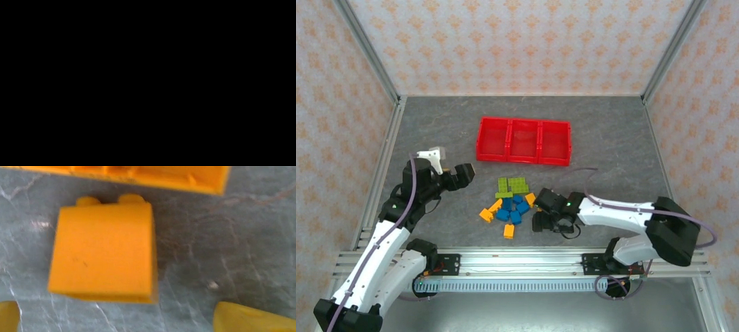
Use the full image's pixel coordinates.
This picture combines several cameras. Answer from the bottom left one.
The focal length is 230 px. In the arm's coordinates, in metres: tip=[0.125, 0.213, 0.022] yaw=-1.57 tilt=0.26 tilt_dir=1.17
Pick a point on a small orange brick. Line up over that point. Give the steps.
Small orange brick: pixel (102, 249)
Going straight down, the gripper lands at: (122, 298)
Offset right in the picture ≈ -0.001 m
Offset up in the picture ≈ 0.034 m
Picture right, in the arm's axes = (cos(yaw), sin(yaw)) = (cos(-1.57), sin(-1.57)) = (0.001, -1.000)
Picture up, in the arm's axes = (-sin(yaw), cos(yaw)) = (1.000, 0.001)
Move = offset right · picture right + offset up · picture up = -0.001 · (0.001, -1.000) + 0.034 · (1.000, 0.001) = (0.034, 0.001) m
New position = tip + move = (0.125, 0.213) + (0.034, 0.001) = (0.159, 0.214) m
Length of the move = √(0.034² + 0.001²) = 0.034 m
Lined up to begin with (within 0.02 m)? 0.034 ≥ 0.02, so no
